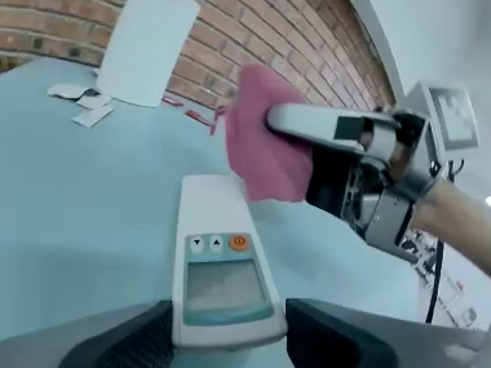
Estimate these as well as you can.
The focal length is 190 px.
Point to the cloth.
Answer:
[261, 133]
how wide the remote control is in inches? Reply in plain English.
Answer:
About 2 inches, judging by the image.
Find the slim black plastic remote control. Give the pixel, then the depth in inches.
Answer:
I don't see the slim black plastic remote control anywhere in the frame.
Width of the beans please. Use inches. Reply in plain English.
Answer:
The camera can't see the beans from here.
